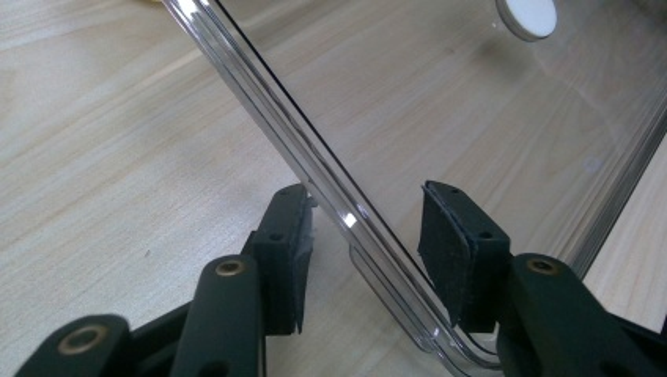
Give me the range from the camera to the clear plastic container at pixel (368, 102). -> 162 millimeters.
